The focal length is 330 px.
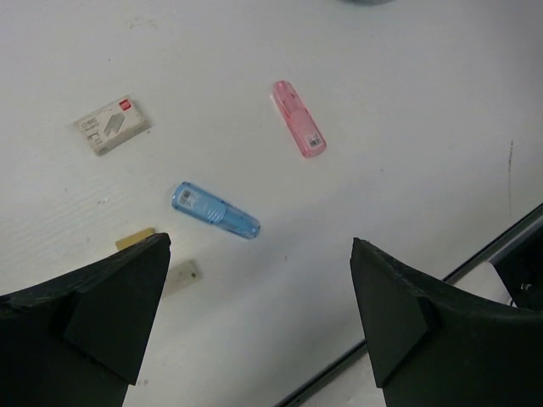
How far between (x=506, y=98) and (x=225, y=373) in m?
0.47

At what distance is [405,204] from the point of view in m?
0.36

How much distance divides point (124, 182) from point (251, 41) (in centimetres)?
19.7

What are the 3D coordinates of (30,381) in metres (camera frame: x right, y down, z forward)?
(-0.050, 0.036, 0.068)

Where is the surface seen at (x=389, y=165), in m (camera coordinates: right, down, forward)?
(0.130, -0.045, 0.367)

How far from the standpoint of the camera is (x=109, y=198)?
0.30m

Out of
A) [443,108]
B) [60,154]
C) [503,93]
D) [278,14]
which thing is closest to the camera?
[60,154]

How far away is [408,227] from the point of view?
0.36 m

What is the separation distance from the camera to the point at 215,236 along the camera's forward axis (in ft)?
1.02

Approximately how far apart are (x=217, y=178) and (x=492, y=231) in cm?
32.2

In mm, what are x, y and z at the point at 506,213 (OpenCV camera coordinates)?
(282, 8, 395)

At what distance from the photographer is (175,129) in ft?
1.05

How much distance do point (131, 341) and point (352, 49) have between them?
1.240ft

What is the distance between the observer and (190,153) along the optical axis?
31.9cm

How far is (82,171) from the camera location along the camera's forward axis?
0.29 meters

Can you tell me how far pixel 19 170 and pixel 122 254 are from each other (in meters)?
0.24

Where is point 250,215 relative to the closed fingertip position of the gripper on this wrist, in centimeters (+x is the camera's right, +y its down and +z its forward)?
(-1.4, -0.8, 17.1)

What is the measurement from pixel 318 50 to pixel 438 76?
0.15 m

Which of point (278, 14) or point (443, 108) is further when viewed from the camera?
point (443, 108)

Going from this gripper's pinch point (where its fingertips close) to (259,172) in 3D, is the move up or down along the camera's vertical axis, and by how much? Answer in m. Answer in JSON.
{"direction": "up", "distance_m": 0.050}

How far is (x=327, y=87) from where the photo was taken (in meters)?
0.36

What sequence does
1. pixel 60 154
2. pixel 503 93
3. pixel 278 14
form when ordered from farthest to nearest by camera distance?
pixel 503 93 → pixel 278 14 → pixel 60 154

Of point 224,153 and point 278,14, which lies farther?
point 278,14

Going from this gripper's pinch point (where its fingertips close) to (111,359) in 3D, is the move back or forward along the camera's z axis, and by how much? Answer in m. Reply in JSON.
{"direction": "back", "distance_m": 0.051}

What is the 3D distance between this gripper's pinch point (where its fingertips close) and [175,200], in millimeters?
170

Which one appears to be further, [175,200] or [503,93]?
[503,93]

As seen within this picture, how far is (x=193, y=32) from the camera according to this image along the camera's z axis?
1.111ft
